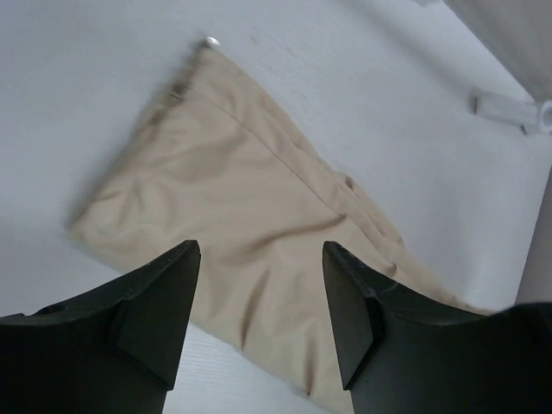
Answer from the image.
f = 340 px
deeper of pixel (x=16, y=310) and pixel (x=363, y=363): Pixel (x=16, y=310).
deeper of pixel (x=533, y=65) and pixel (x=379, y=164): Pixel (x=533, y=65).
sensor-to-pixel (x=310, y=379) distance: 17.0 inches.
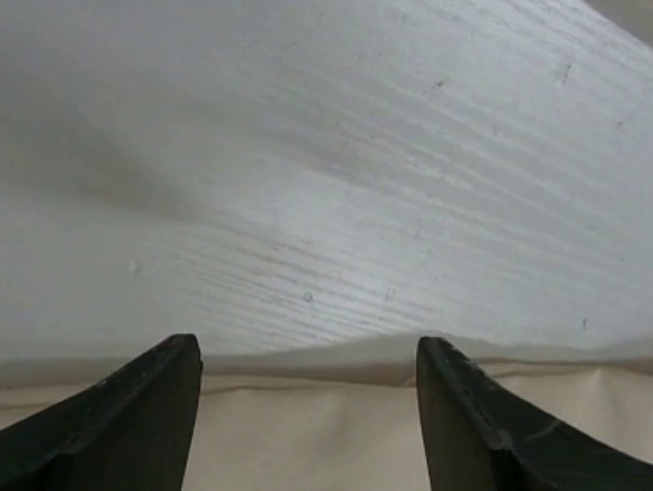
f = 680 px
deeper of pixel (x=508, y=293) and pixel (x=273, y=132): Pixel (x=508, y=293).
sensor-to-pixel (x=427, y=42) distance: 6.8 inches.
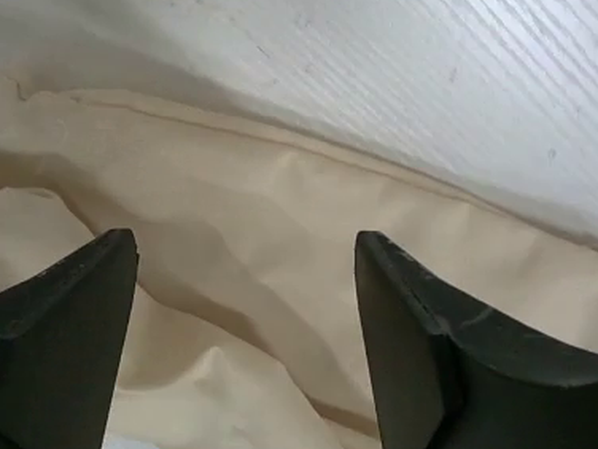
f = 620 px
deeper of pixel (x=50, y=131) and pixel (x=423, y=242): Pixel (x=423, y=242).
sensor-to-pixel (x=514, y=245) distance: 9.0 inches.
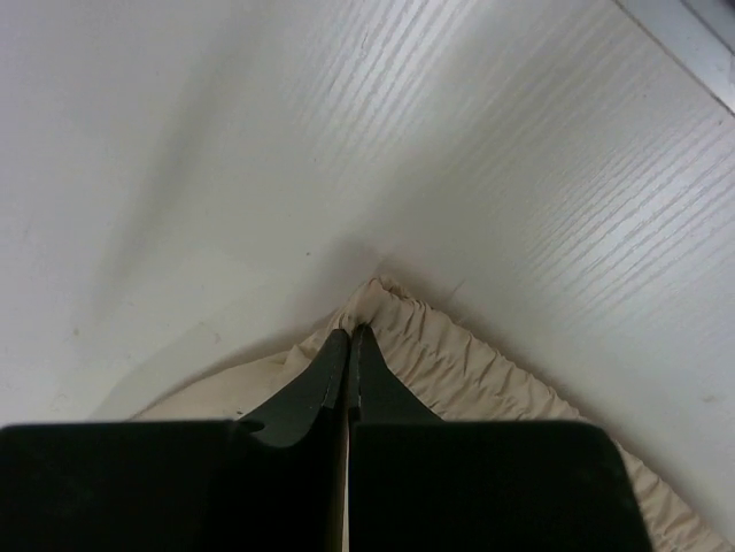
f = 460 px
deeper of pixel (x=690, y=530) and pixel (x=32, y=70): Pixel (x=690, y=530).
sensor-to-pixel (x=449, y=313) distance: 6.8 inches.
